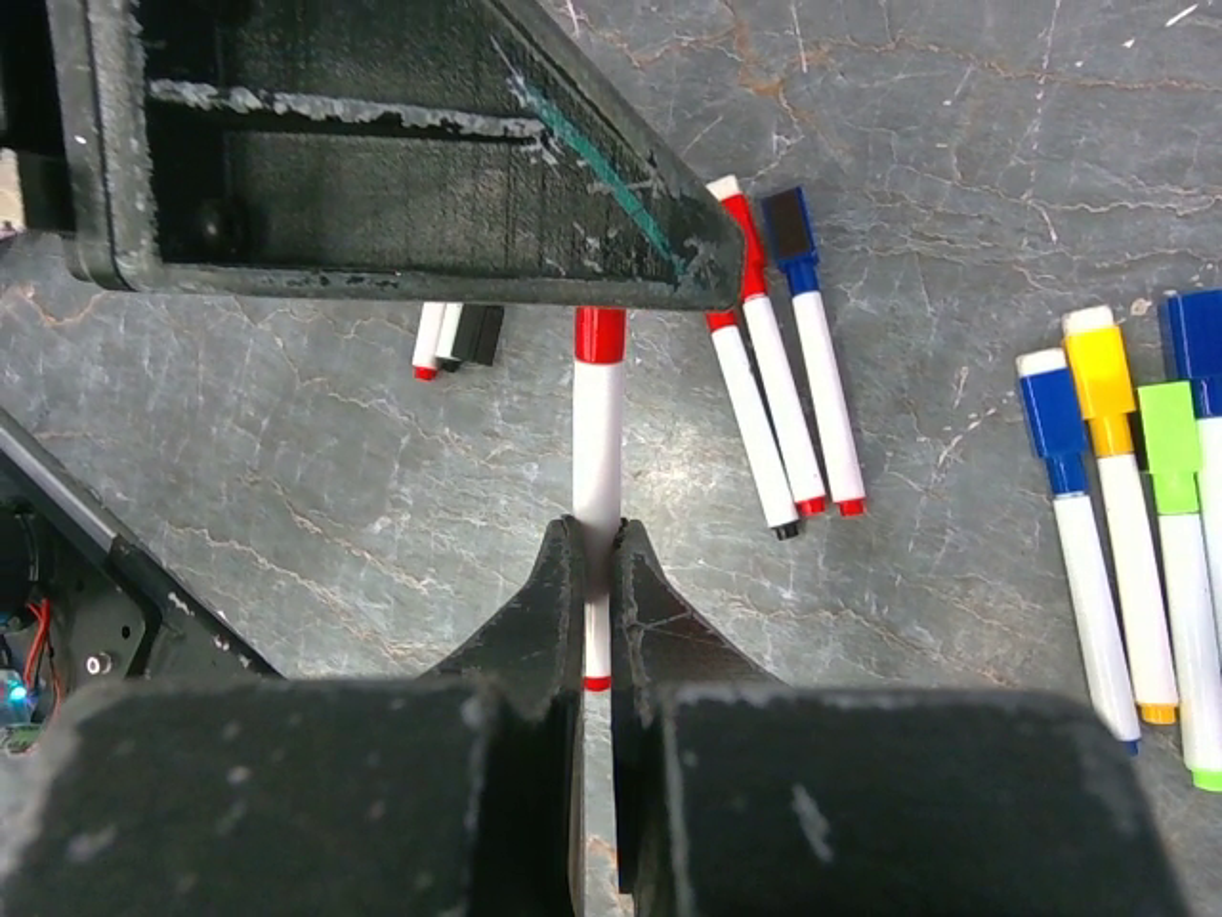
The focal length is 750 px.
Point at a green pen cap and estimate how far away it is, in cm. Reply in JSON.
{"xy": [1169, 419], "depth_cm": 19.4}
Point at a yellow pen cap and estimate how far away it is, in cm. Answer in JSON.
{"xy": [1093, 333], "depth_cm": 20.1}
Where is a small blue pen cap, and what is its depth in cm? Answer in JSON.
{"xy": [1045, 381], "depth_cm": 20.6}
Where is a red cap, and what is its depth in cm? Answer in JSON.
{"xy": [600, 329], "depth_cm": 12.8}
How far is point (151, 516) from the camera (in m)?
0.357
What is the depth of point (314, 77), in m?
0.100
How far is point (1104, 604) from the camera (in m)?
0.201
